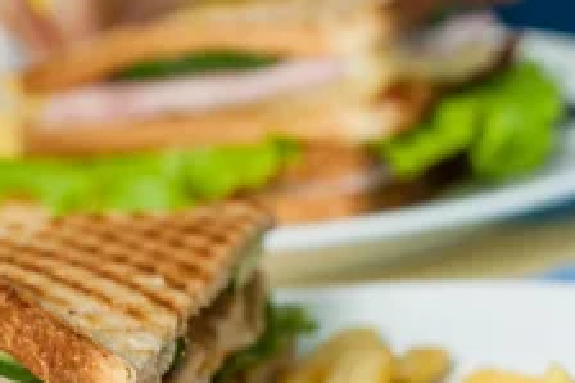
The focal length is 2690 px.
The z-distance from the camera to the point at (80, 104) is 714 mm.
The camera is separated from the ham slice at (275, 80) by 709 mm.
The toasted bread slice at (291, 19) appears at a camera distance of 717 mm.
